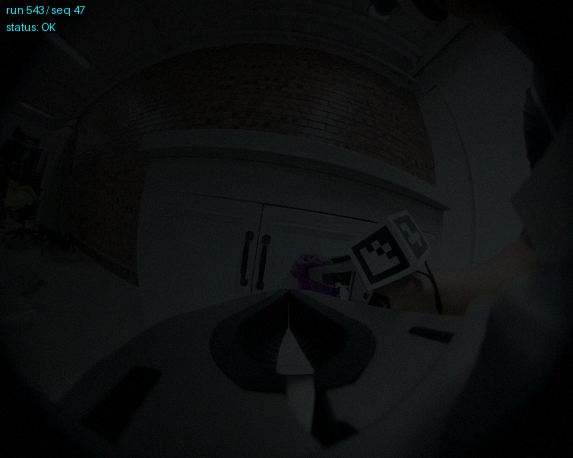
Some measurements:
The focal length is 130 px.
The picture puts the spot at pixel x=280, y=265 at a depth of 29.0cm.
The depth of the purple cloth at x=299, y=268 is 26.8cm.
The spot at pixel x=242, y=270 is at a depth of 26.1cm.
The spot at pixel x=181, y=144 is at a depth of 22.1cm.
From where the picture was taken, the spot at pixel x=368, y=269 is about 13.9cm away.
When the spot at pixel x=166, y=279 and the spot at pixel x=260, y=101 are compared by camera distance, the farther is the spot at pixel x=260, y=101.
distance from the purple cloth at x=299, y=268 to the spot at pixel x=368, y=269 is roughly 15.0cm
